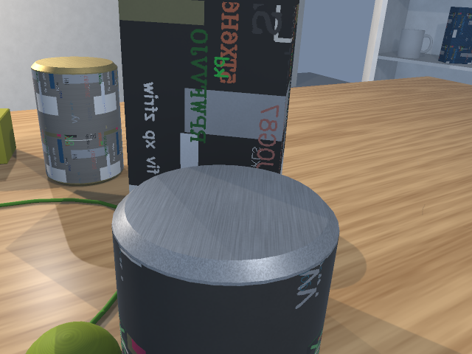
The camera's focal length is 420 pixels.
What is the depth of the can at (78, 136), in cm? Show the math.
Actual size ~ 12.2 cm
Endpoints: (73, 56), (82, 186)
Size in pixels = sqrt((82 - 73)**2 + (186 - 56)**2) = 130 px
Distance = focal length * actual size / size in pixels = 420 * 12.2 / 130 = 39.4 cm
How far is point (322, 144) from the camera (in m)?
0.543
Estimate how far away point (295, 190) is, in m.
0.149
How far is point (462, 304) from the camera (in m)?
0.265
